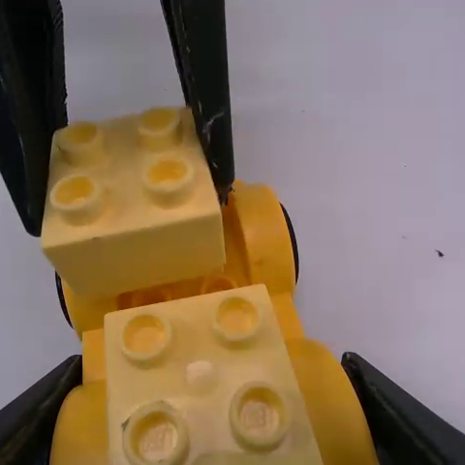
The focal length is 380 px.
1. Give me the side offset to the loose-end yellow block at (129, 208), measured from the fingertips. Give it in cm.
Left by 1.6 cm.
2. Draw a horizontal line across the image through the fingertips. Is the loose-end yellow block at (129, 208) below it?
No.
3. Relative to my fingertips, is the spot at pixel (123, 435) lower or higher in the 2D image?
Lower.
